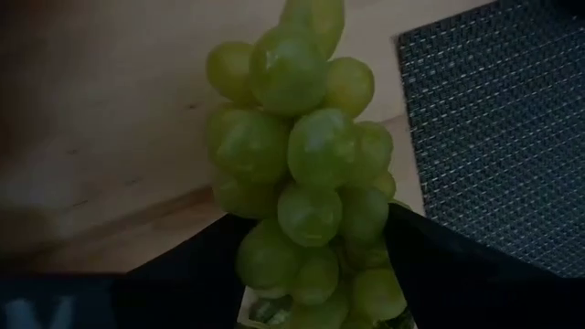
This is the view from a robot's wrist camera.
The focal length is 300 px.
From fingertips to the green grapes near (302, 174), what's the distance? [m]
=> 0.04 m
